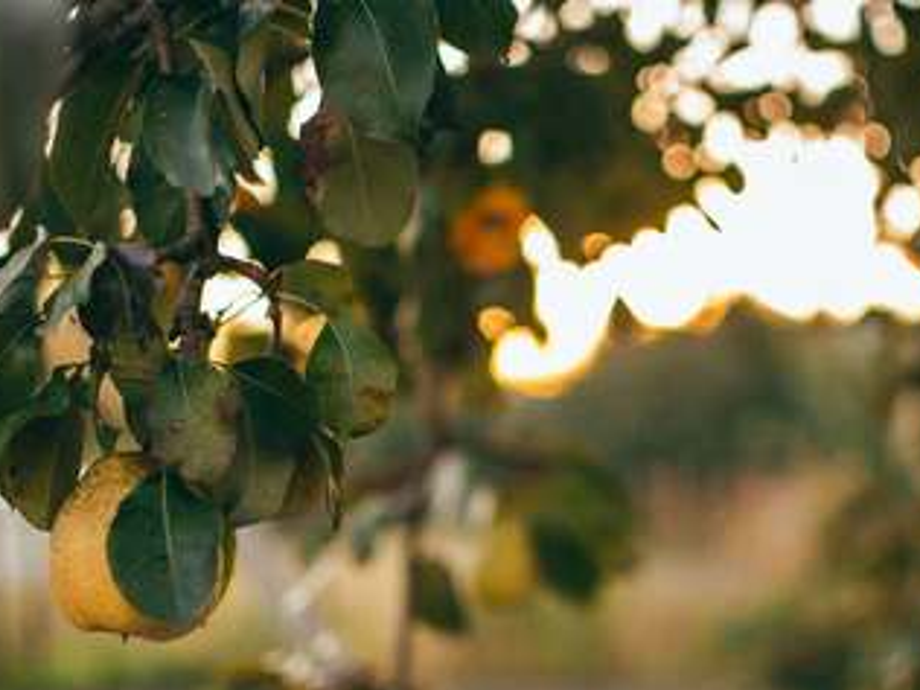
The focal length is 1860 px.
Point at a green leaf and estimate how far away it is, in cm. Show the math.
Position in the image: (91, 135)
Edge pixels: (71, 216), (120, 48)
Size in pixels = √((120 - 71)² + (216 - 48)²) = 175 px
Real size ≈ 7.0 cm
Depth = focal length · real size / size in pixels = 1860 · 7.0 / 175 = 74.4 cm
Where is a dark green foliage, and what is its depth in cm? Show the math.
Position in the image: (167, 551)
Edge pixels: (158, 473), (173, 627)
Size in pixels = √((173 - 158)² + (627 - 473)²) = 155 px
Real size ≈ 5.4 cm
Depth = focal length · real size / size in pixels = 1860 · 5.4 / 155 = 64.8 cm
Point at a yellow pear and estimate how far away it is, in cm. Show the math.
Position in the image: (94, 563)
Edge pixels: (88, 470), (132, 636)
Size in pixels = √((132 - 88)² + (636 - 470)²) = 172 px
Real size ≈ 6.4 cm
Depth = focal length · real size / size in pixels = 1860 · 6.4 / 172 = 69.2 cm
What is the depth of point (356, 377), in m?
0.704
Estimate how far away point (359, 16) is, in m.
0.664
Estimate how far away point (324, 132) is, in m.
0.727
